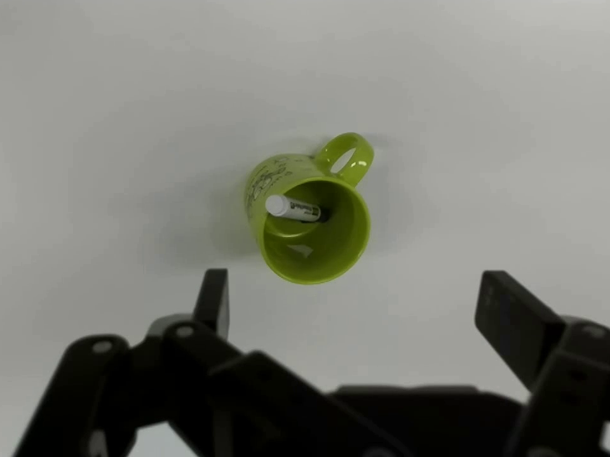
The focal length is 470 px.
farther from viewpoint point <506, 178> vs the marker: Point <506, 178>.
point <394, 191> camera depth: 45.9 cm.
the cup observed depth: 37.6 cm.
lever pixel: Lever not visible.
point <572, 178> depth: 50.5 cm.
